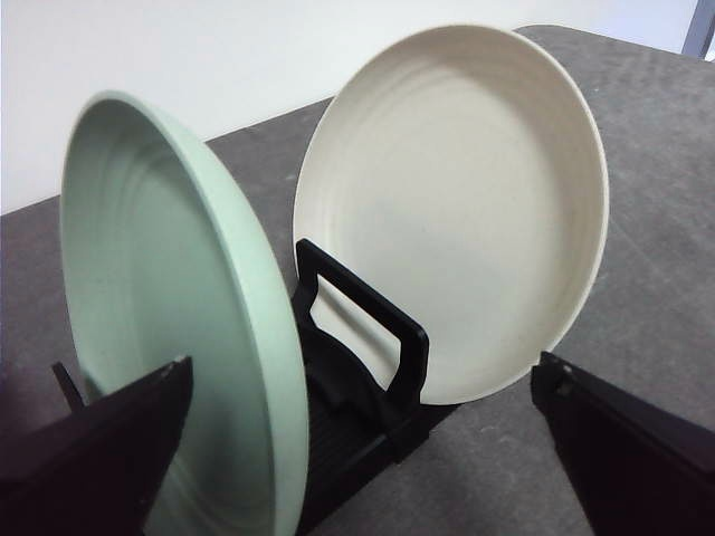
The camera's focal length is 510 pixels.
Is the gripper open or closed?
Open
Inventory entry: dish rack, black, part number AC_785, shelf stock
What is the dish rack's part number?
AC_785
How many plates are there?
There are two plates.
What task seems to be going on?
Handling dishes in a rack
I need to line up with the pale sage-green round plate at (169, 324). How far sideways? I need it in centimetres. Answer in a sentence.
The left/right gap between the gripper fingers and the pale sage-green round plate at (169, 324) measures 8.5 cm left.
